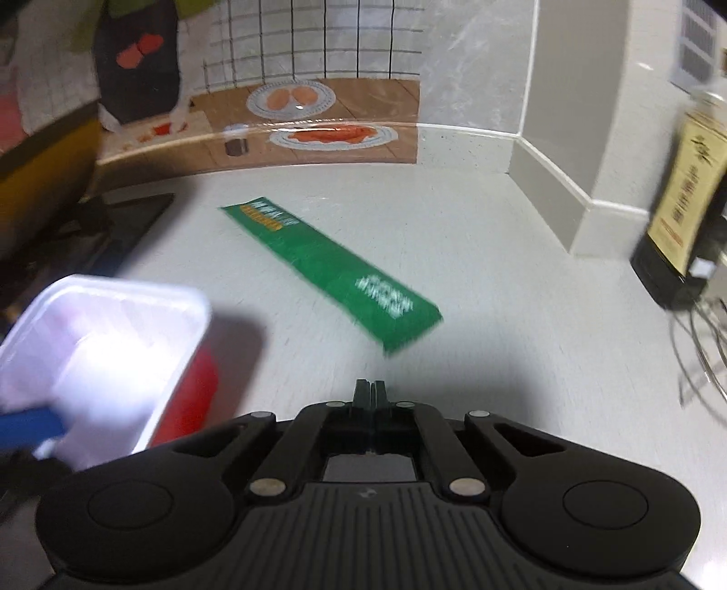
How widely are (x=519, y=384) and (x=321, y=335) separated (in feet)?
0.43

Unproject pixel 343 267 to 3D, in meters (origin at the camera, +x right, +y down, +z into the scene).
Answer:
(-0.018, -0.030, 0.245)

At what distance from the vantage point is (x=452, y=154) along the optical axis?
1.357 feet

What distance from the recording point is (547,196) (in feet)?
1.08

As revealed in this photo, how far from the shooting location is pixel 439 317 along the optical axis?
8.82 inches

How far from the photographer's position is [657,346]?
207 mm

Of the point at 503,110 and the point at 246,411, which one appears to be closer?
the point at 246,411

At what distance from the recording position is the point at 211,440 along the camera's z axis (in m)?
0.07

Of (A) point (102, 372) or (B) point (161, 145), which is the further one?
(B) point (161, 145)

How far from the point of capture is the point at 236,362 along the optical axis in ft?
0.66

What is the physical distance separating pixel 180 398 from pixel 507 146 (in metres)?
0.47

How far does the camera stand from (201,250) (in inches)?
11.33

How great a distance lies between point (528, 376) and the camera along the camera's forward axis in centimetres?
19.5

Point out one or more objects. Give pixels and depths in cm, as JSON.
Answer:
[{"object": "pale tabletop", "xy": [500, 272], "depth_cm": 26.8}, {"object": "green wrapper", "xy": [332, 268], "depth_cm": 24.6}]

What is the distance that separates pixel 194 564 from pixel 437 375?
6.94 inches

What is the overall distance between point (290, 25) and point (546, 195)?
36.9cm

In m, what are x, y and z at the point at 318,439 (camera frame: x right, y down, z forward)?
(-0.013, 0.033, 0.080)

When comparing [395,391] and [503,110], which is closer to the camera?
[395,391]
